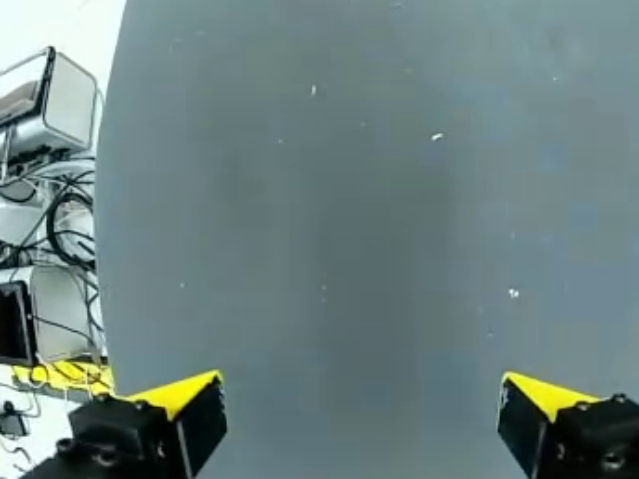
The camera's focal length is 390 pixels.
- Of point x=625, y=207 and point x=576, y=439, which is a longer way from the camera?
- point x=625, y=207
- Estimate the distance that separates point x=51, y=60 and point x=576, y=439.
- approx. 112.2 centimeters
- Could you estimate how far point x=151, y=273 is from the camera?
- approx. 21.8 centimeters
